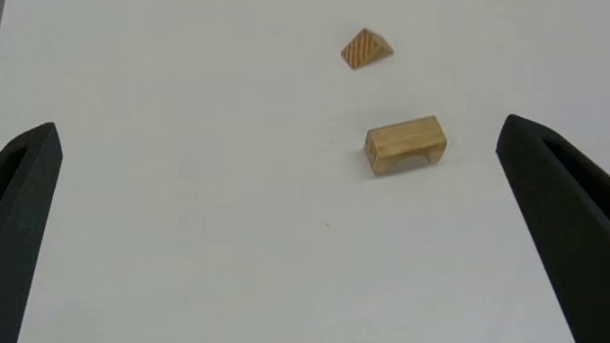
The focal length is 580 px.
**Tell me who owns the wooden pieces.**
I can't tell who owns them from the photo.

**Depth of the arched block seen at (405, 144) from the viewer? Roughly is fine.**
19 inches

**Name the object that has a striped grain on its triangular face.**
A triangular wooden block

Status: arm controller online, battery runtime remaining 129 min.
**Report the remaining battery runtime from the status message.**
The remaining battery runtime is 129 min.

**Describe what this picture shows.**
Two small wooden blocks, one triangular and one with an arched cutout, lie on a plain white surface between two dark gripper fingers.

